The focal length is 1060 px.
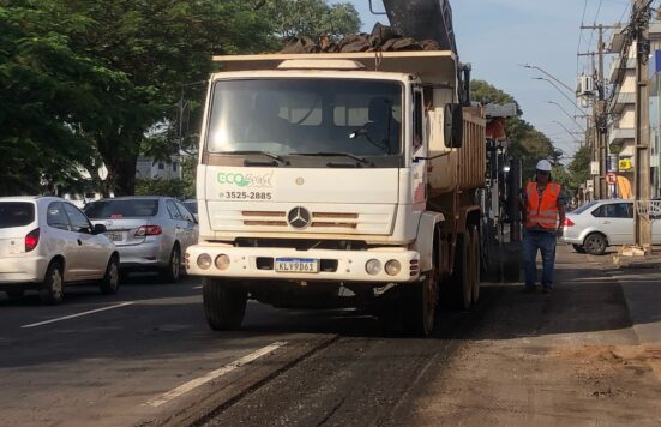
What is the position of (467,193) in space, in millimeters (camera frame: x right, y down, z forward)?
(1815, -263, 14048)

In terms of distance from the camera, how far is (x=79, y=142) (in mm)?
25694

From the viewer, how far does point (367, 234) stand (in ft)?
32.6

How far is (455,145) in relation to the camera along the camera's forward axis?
10718 mm

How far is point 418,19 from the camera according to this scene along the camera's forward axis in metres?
14.7

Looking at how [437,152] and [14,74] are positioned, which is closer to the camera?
[437,152]

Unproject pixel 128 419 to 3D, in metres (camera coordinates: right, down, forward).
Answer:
(-1.37, 1.40, 7.26)

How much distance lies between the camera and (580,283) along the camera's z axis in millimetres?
18137

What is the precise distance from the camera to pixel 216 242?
10.4 metres

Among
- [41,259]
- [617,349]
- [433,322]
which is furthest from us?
[41,259]

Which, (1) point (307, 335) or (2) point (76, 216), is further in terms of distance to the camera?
(2) point (76, 216)

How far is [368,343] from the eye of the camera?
34.8ft

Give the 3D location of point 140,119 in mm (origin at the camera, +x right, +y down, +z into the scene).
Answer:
(-5434, -2702, 30632)

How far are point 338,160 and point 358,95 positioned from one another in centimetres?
71

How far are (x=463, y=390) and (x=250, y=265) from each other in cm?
271

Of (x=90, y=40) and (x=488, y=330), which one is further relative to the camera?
(x=90, y=40)

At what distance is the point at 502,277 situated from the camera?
19202mm

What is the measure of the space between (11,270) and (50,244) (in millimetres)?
693

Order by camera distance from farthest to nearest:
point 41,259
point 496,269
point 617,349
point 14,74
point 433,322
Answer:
1. point 14,74
2. point 496,269
3. point 41,259
4. point 433,322
5. point 617,349

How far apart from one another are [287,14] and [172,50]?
1387cm

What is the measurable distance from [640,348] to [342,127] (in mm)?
3583

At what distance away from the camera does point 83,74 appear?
27.1m

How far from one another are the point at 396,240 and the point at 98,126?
19.1 metres
